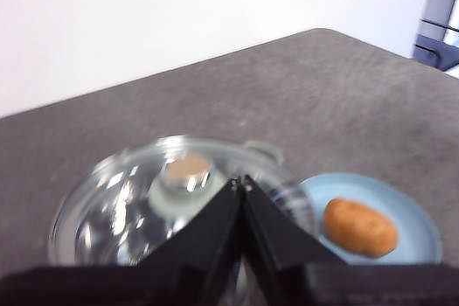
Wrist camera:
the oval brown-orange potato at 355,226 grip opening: 59 mm.
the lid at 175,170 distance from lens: 350 mm.
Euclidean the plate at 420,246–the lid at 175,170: 359 mm.
